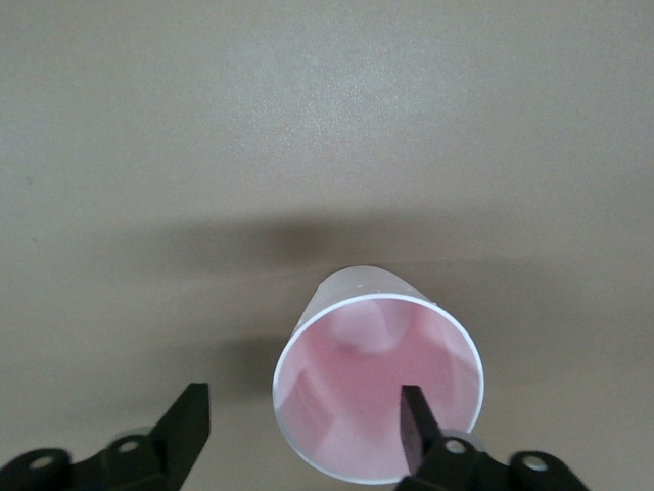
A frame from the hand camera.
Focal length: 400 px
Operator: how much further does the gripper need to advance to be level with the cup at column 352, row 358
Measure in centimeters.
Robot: Approx. 5.2 cm
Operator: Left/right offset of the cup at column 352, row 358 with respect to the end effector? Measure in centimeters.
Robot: 2.2 cm to the right
